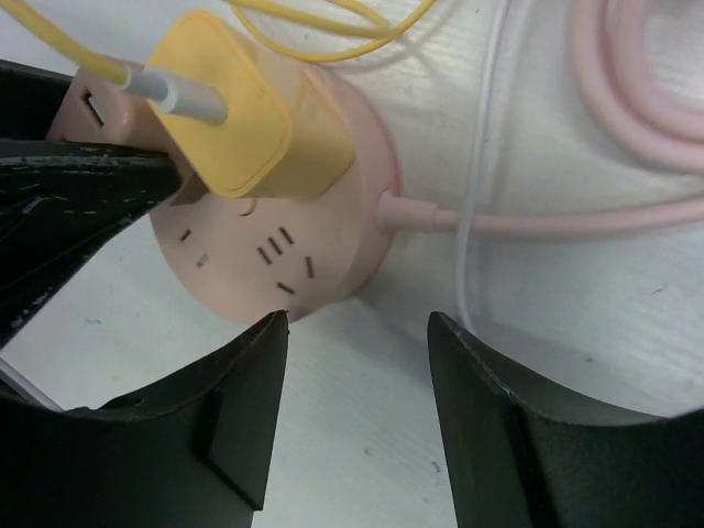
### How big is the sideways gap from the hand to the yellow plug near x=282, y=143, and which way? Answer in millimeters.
Left by 16 mm

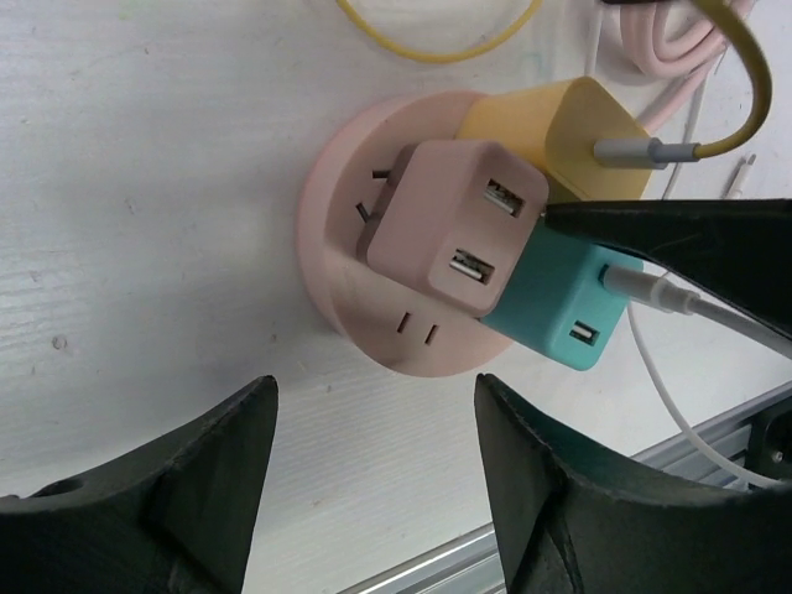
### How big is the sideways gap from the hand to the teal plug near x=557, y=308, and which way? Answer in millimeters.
Right by 52 mm

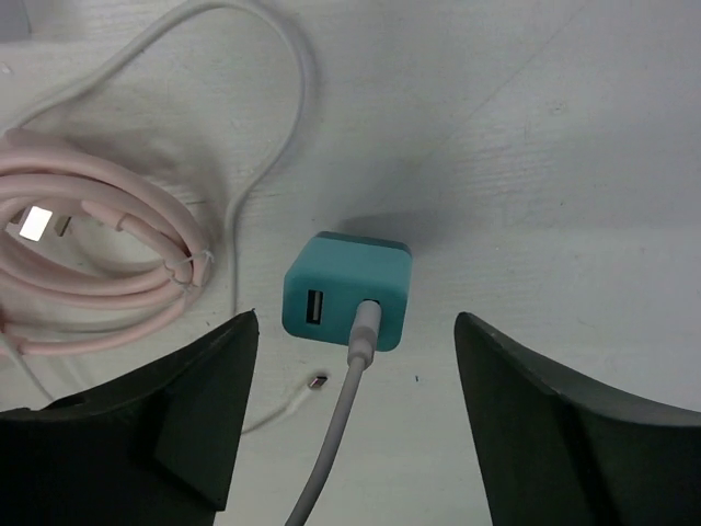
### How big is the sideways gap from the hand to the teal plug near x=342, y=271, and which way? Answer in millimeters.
Left by 4 mm

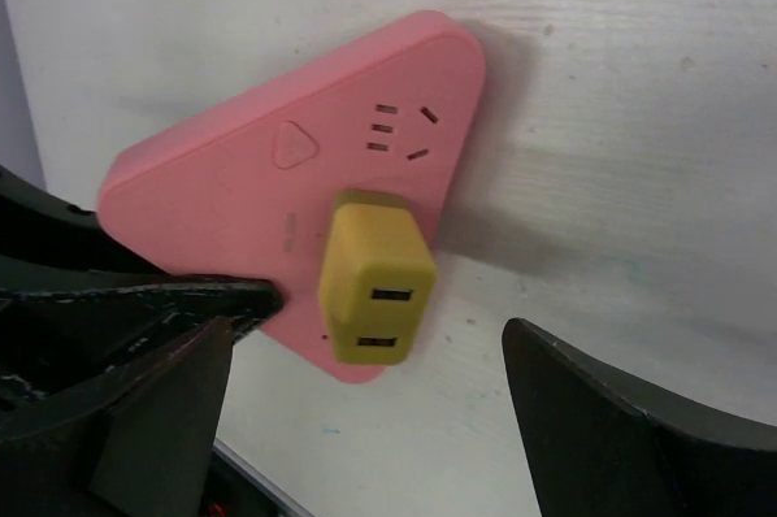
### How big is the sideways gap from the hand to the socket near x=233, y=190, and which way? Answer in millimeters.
Left by 44 mm

